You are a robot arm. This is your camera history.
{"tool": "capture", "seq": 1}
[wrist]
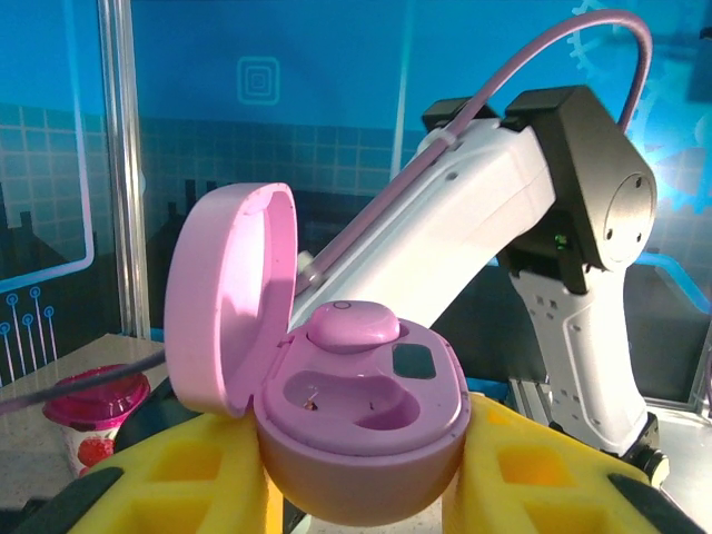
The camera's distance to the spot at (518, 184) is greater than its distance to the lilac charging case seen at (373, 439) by 140 mm.
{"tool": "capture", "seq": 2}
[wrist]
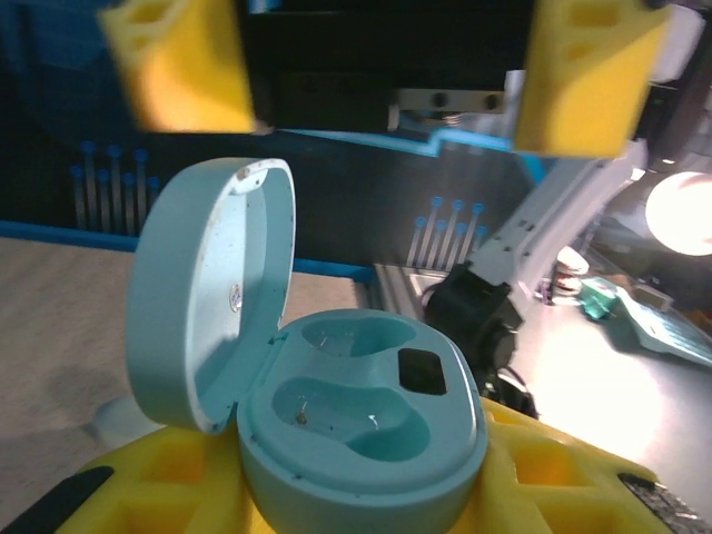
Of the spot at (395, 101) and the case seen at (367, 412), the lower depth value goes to the case seen at (367, 412).
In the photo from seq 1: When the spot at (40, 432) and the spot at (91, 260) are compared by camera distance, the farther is the spot at (91, 260).
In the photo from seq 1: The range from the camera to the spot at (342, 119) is 717 mm.
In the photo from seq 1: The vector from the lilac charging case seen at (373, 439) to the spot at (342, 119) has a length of 707 mm.
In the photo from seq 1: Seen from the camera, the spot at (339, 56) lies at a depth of 695 mm.
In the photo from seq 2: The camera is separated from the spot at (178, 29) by 114 mm.
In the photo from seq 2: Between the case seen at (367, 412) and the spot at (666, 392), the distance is 669 mm.
